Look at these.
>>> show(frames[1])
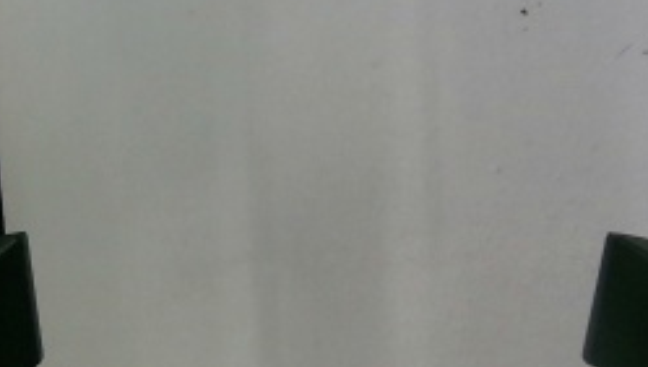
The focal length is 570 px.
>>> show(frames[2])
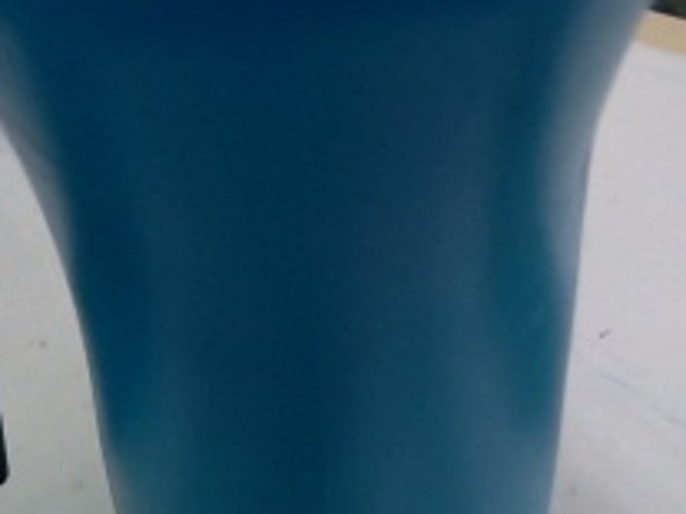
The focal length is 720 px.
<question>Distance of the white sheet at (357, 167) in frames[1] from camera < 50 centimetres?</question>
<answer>Yes</answer>
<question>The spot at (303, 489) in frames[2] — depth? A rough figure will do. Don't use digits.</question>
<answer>Eight centimetres</answer>
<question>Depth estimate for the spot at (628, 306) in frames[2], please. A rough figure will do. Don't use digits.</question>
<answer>Twenty-two centimetres</answer>
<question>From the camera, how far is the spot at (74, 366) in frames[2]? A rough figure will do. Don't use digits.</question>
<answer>Twenty centimetres</answer>
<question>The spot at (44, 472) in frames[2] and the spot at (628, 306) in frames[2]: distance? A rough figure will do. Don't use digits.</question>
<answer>Seventeen centimetres</answer>
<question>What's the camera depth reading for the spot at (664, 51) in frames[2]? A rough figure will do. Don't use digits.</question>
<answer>Thirty-seven centimetres</answer>
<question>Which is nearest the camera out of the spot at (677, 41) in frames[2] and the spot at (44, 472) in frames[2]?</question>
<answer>The spot at (44, 472) in frames[2]</answer>
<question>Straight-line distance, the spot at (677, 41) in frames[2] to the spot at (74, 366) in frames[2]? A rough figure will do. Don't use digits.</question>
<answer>Thirty-four centimetres</answer>
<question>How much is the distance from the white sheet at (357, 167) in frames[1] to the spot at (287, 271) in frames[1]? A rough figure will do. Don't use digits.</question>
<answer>Four centimetres</answer>
